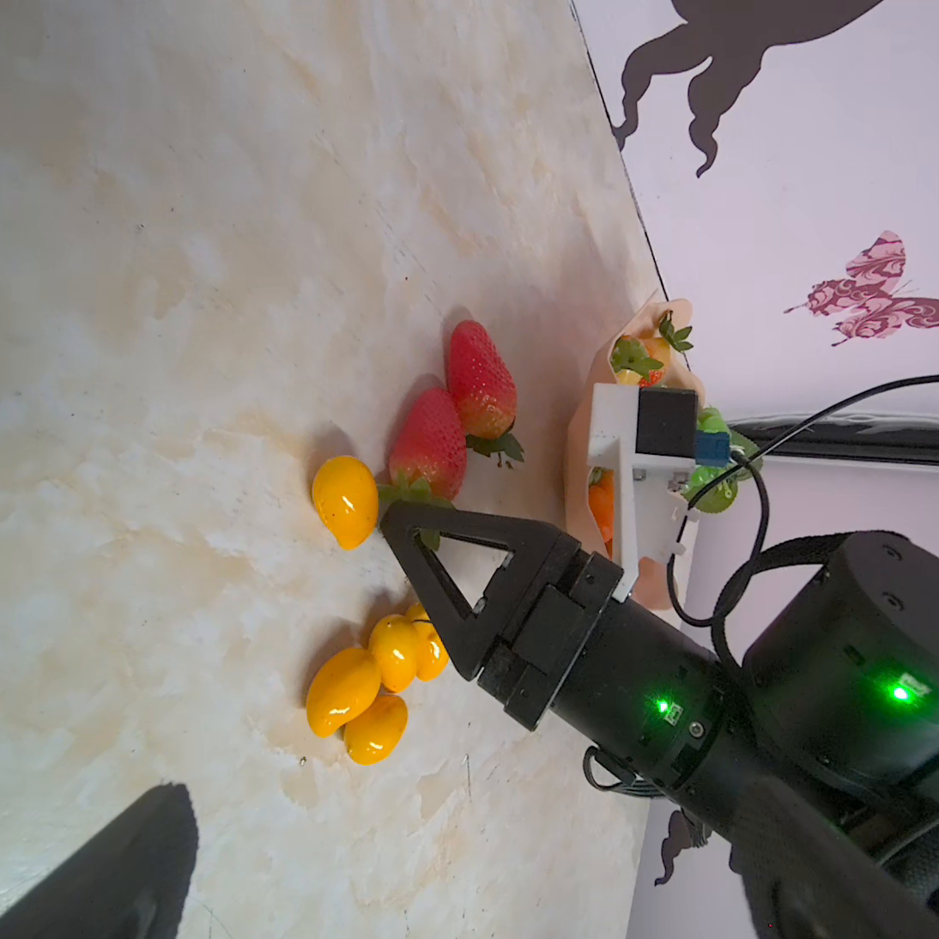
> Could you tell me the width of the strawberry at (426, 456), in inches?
1.4 in
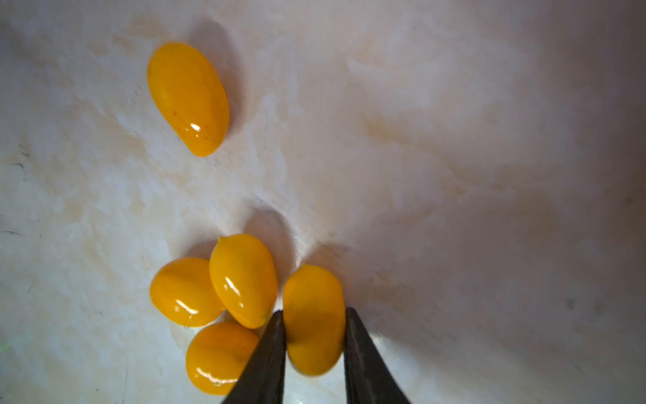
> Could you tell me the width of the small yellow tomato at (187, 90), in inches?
1.0 in
